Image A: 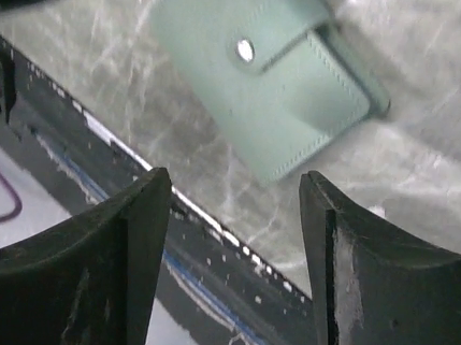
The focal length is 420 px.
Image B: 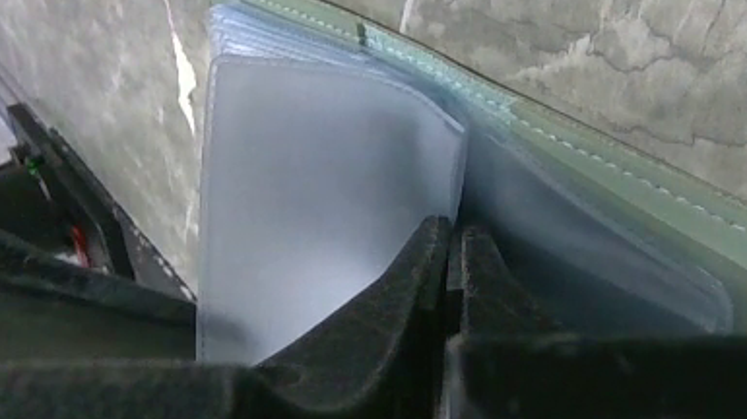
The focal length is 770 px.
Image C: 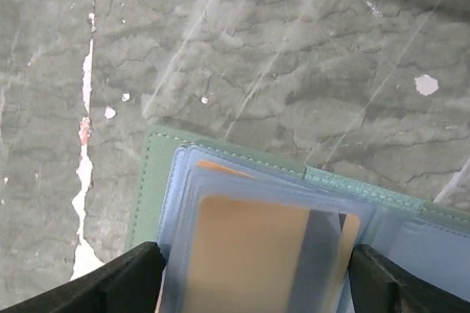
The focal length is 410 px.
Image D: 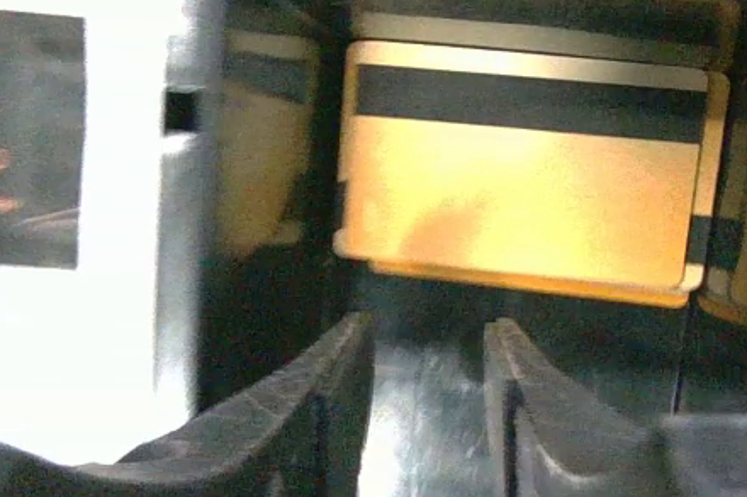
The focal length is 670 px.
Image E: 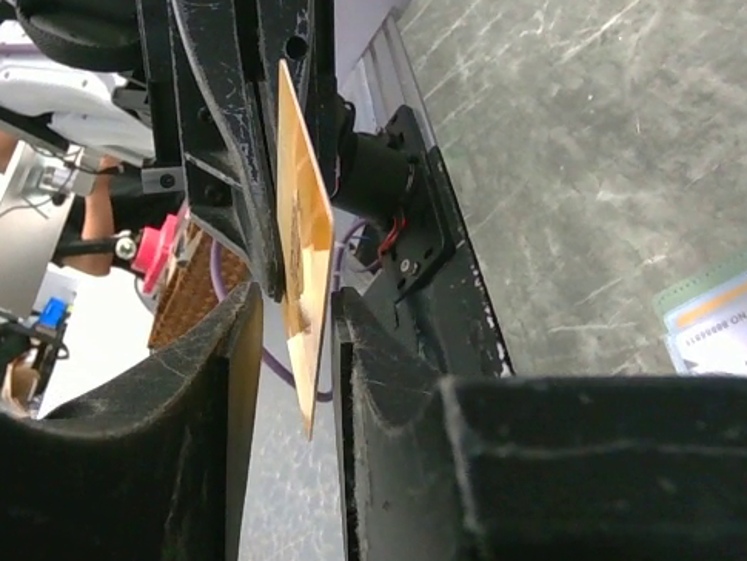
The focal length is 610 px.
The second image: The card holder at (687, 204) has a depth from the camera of 110 millimetres.
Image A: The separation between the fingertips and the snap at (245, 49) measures 60 millimetres.
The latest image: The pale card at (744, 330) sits 173 millimetres from the gripper's fingertips.
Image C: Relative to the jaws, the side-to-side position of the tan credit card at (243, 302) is 6 millimetres left.
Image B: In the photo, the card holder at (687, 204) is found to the right of the gripper.
